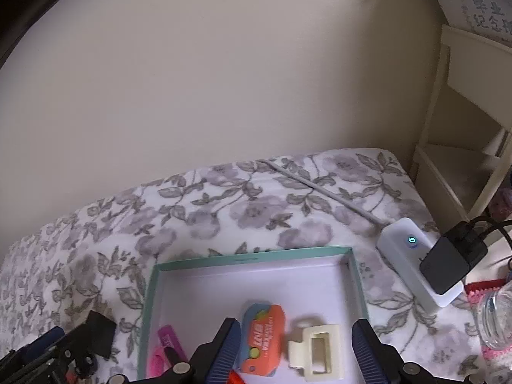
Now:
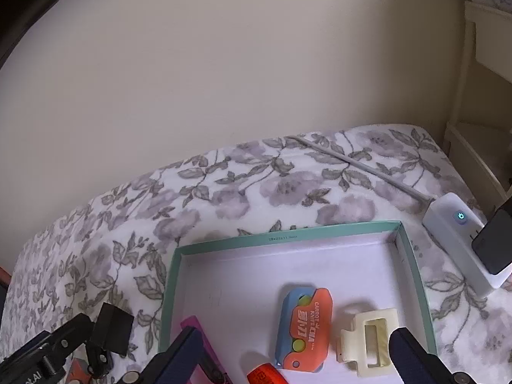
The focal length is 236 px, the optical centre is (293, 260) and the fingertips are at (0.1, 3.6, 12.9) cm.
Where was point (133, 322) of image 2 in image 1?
[116, 329]
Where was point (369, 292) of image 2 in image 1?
[320, 309]
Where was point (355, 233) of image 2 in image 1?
[310, 256]
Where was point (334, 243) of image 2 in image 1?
[292, 264]
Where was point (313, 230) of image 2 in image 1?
[273, 253]
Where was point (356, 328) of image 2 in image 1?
[304, 340]
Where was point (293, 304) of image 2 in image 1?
[251, 318]
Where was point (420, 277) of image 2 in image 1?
[365, 297]
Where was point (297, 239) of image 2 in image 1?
[260, 261]
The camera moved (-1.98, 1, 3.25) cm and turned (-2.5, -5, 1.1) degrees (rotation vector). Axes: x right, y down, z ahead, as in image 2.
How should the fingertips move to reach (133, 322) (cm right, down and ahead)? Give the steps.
Match in image 1: (116, 329)
Lens distortion: too large to triangulate
Depth ≈ 22.1 cm
Right of the camera ≈ -18.7 cm
Down from the camera ≈ 7.3 cm
From the fingertips = (right, down, depth) - fingertips = (-18.7, 7.3, 22.1) - (0.1, 3.6, 12.9) = (-18.8, 3.7, 9.2) cm
Between the fingers? no
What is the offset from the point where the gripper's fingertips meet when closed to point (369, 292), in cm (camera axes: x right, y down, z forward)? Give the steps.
Match in image 1: (320, 309)
Lens distortion: too large to triangulate
Depth ≈ 20.4 cm
Right of the camera ≈ 6.9 cm
Down from the camera ≈ 2.9 cm
From the fingertips = (right, down, depth) - fingertips = (6.9, 2.9, 20.4) - (0.1, 3.6, 12.9) = (6.8, -0.7, 7.5) cm
Between the fingers? no
